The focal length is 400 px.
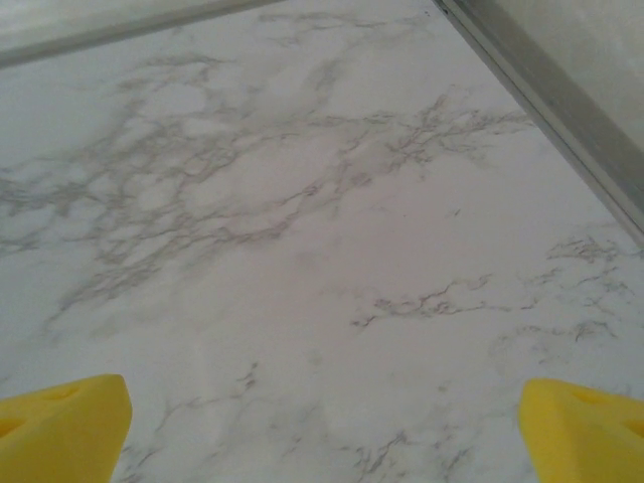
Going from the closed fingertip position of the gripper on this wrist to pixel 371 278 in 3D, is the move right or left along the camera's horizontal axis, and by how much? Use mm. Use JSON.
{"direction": "right", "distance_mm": 32}

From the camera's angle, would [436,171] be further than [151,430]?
Yes

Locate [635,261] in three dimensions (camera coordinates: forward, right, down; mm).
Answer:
(262, 209, 11)

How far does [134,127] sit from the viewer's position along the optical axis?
328 mm

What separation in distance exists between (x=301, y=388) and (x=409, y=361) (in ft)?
0.215

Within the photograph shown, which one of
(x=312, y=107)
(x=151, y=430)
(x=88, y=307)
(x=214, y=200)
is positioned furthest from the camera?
(x=312, y=107)

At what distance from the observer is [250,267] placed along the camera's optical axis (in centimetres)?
26.6

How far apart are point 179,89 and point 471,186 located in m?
0.262

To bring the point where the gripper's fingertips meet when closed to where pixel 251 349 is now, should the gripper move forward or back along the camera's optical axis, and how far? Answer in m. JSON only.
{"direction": "forward", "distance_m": 0.147}

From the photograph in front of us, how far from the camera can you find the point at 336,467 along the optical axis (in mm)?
210

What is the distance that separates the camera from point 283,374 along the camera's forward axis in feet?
0.764

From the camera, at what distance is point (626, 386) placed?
0.739 feet

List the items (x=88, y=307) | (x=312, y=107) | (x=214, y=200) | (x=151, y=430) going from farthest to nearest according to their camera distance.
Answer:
(x=312, y=107) → (x=214, y=200) → (x=88, y=307) → (x=151, y=430)

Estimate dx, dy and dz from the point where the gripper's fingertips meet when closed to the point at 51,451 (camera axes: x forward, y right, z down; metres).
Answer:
(-0.024, -0.048, 0.000)

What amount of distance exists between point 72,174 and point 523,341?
1.128ft

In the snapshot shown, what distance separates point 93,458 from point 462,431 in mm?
193

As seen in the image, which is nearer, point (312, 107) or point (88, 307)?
point (88, 307)

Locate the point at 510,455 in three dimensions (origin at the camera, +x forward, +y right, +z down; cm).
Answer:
(21.0, 10.1, 11.3)

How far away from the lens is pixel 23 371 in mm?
237

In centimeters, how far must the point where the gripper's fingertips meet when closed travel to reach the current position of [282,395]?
14.6

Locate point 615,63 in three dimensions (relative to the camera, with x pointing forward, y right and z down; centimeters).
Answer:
(30.7, 23.0, -14.2)

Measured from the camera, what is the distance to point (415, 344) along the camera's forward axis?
239mm

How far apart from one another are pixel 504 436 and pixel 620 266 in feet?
0.463

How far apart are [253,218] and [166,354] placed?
10.6cm

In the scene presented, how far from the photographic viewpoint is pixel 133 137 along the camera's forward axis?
0.324 m

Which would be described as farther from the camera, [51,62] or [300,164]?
[51,62]

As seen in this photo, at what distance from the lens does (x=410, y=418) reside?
22.0 centimetres
